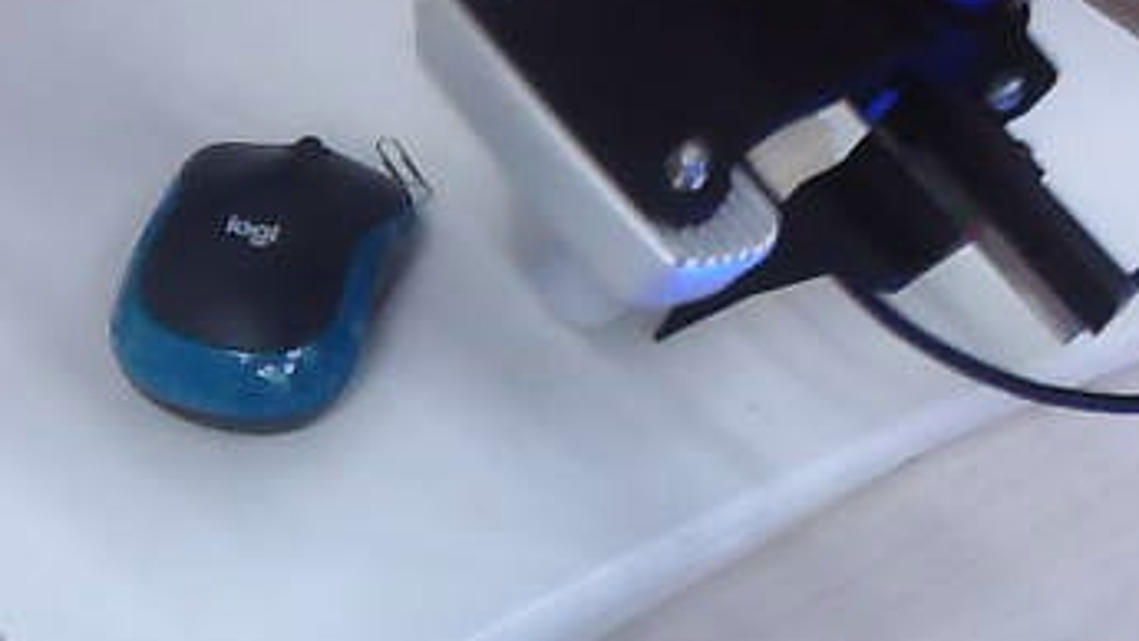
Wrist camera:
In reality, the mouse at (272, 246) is 5.6 centimetres wide.
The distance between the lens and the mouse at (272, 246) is 33.4 centimetres.
